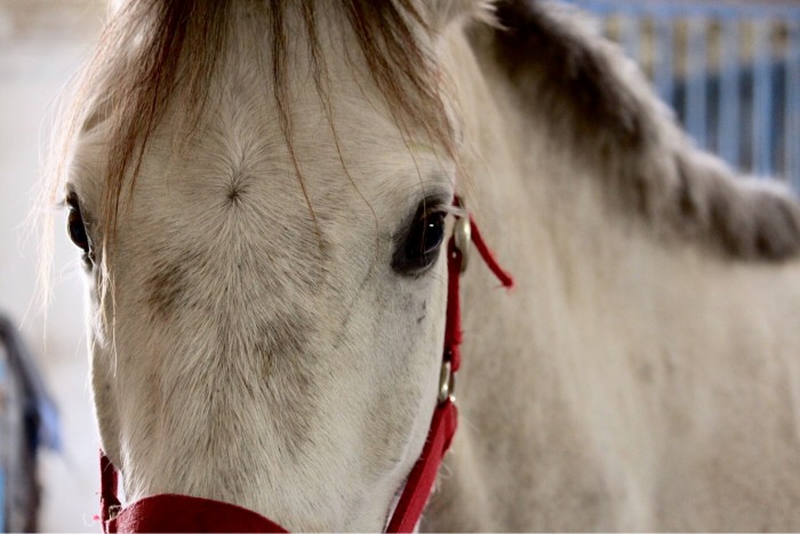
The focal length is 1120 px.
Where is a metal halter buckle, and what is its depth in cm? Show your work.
Position in the image: (463, 239)
Edges: (463, 216), (463, 271)
Size in pixels = 271 − 216 = 55 px
Real size ≈ 5.0 cm
Distance = focal length × real size / size in pixels = 1120 × 5.0 / 55 = 101.8 cm
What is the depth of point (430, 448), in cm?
100.9
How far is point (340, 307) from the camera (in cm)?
87.2
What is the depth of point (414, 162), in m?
0.92
